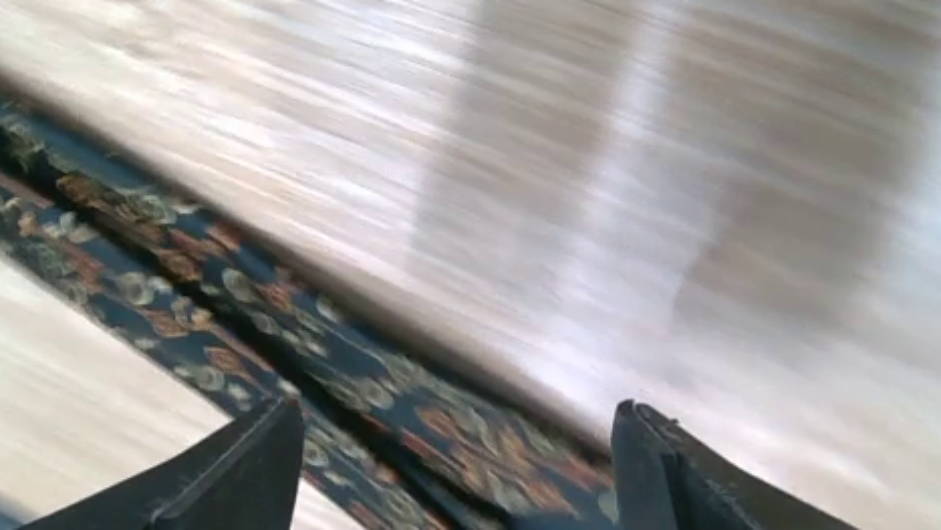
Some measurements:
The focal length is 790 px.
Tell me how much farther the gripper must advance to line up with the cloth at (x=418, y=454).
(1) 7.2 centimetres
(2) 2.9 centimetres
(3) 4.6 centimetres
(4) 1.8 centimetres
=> (2)
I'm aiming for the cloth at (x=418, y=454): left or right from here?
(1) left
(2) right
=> (1)
